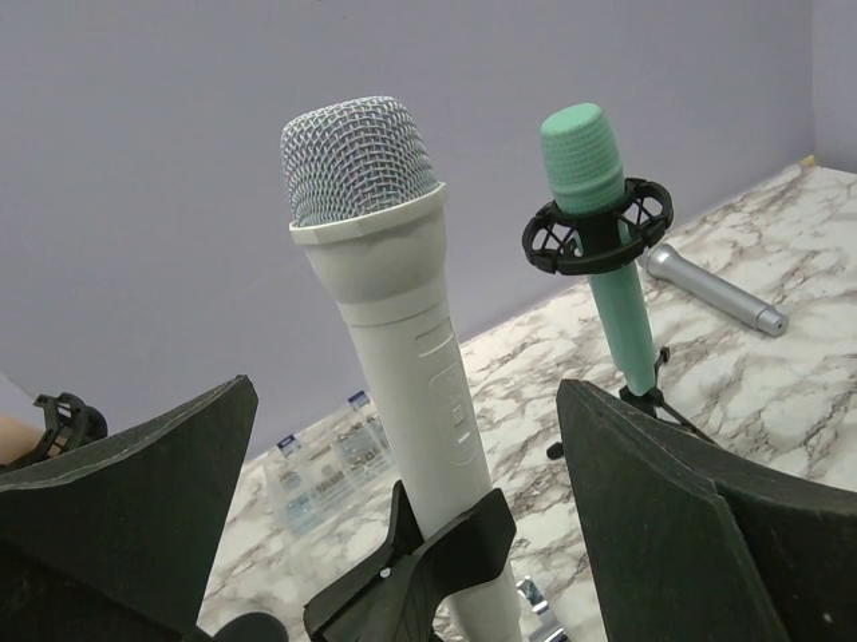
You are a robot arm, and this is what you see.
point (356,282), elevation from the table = 41 cm
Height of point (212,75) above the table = 47 cm
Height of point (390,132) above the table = 44 cm
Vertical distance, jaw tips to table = 38 cm
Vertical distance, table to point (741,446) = 0 cm
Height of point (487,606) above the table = 27 cm
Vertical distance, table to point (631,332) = 21 cm
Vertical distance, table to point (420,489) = 32 cm
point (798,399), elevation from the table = 0 cm
